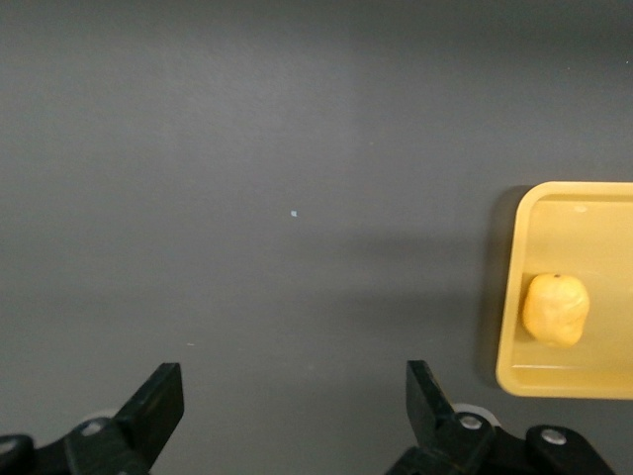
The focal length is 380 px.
Question: What distance is the surface at column 228, row 63 from the camera at? No need to be exact. Answer in a sentence.
Answer: The surface at column 228, row 63 lies at roughly 0.42 metres from the camera.

Question: Which one is more in the foreground, the surface at column 436, row 377 or the surface at column 158, row 417? Answer in a sentence.
Answer: Depth-wise, of the surface at column 436, row 377 and the surface at column 158, row 417, the nearer is the surface at column 158, row 417.

Question: depth from camera for the surface at column 212, row 246
No need to be exact. Answer in a sentence.
Answer: The estimated depth of the surface at column 212, row 246 from the camera is 0.46 metres.

Question: What distance separates the surface at column 147, row 47 from the surface at column 528, row 455? No need to be exact. Answer in a sentence.
Answer: The segment joining the surface at column 147, row 47 and the surface at column 528, row 455 has a length of 0.48 metres.

